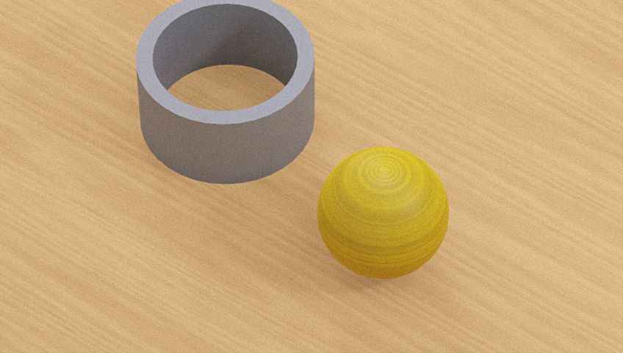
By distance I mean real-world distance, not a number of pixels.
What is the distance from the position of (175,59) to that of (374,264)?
185 millimetres

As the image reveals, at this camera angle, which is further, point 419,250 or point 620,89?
point 620,89

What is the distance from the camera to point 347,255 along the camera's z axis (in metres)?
1.338

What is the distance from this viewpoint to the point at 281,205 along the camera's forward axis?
140.3 centimetres

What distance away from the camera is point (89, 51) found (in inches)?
58.00

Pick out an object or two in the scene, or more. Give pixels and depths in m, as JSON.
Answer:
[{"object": "ball", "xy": [383, 212], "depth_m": 1.323}]

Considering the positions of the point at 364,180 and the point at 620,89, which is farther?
the point at 620,89

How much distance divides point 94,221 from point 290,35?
142 millimetres

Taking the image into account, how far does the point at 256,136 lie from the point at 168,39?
0.081m

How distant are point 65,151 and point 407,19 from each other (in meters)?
0.207

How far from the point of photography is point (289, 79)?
144.6cm

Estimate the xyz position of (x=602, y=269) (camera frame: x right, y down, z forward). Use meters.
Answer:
(0.149, 0.048, 1.376)

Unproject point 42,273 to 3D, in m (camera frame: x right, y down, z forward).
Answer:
(-0.138, 0.049, 1.374)

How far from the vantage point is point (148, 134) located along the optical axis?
1419 millimetres

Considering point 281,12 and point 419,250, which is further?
point 281,12

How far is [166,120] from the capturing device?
4.558 feet

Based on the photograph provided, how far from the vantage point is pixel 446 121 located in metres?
1.440

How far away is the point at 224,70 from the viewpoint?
4.803 feet
